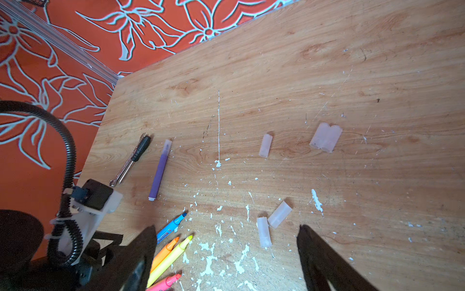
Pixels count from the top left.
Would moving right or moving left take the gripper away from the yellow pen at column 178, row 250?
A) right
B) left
A
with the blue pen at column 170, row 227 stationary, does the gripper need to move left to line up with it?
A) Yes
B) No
A
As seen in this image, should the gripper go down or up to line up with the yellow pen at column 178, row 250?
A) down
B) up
A
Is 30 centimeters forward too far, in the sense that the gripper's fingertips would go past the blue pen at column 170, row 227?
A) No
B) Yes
B
